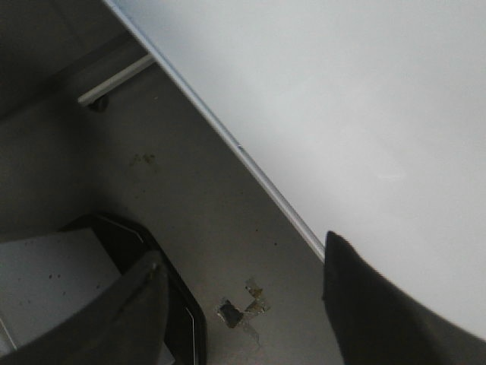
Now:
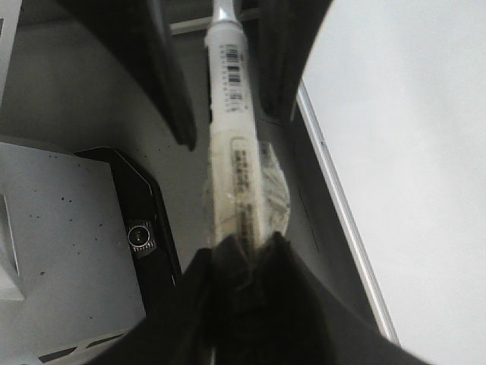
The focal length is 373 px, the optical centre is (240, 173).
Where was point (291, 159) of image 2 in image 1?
hidden
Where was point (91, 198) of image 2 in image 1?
[80, 266]
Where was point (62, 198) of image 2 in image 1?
[50, 276]
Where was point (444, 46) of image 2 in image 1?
[291, 30]
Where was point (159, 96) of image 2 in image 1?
moved
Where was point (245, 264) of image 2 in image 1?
on the gripper
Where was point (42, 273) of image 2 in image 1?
hidden
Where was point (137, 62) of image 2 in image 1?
moved
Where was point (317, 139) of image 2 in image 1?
[236, 142]
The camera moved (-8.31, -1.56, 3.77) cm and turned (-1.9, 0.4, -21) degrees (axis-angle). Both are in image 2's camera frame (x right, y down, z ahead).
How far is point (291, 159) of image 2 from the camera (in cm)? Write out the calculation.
Same point in image 1: hidden, so can't triangulate
Estimated depth ~ 115.0 cm
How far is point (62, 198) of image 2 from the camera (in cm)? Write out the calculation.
Same point in image 1: (50, 276)
Lens distortion: small
Without the rotation = (50, 276) rotated by (1.9, -0.4, 21) degrees = (26, 188)
Disparity in x = 26 - 62 = -36 px
Pixels from centre = 26 - 240 = -214 px
Depth = (focal length * move right - pixels from centre * move ahead) / disparity = (373 * (-8.31) - (-214) * 3.77) / (-36) = (-3099.63 - (-806.78)) / (-36) = -2292.85 / (-36) = 63.7 cm
